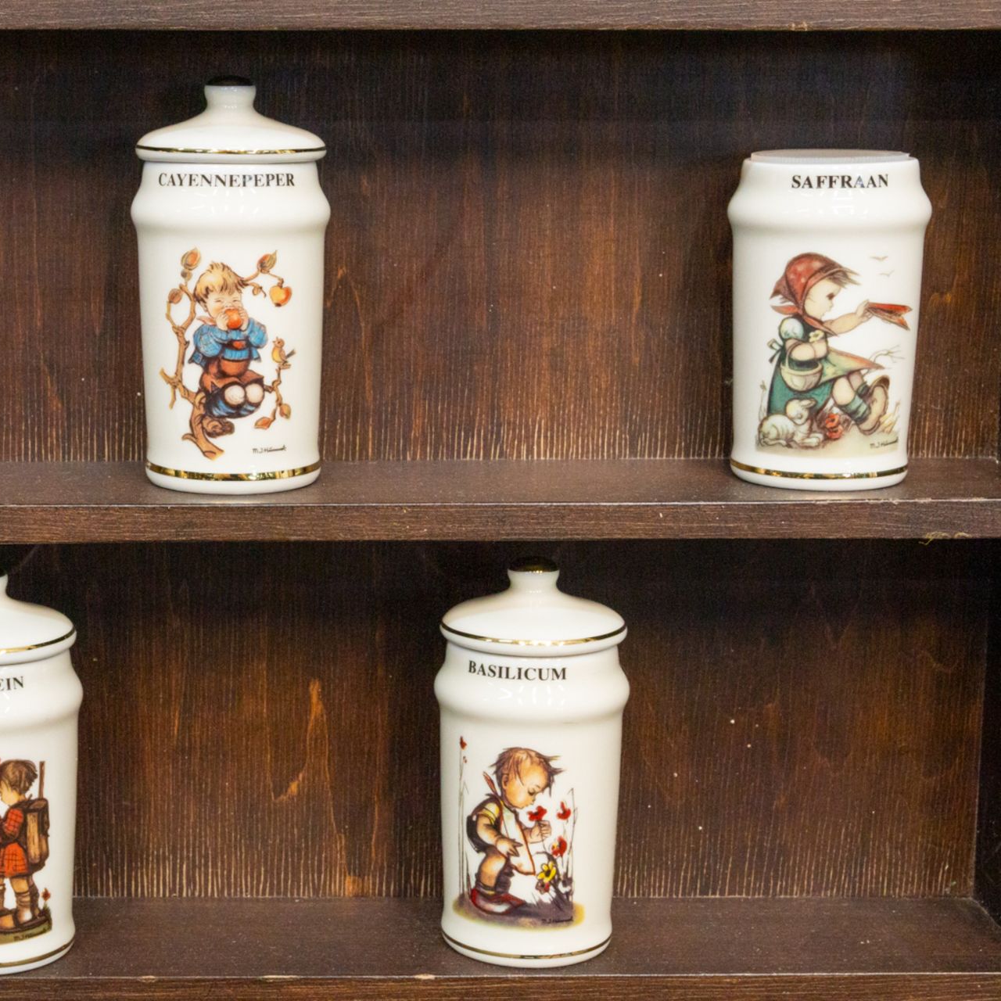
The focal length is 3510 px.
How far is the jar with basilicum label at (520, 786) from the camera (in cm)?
90.5
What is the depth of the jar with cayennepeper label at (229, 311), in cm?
88.0
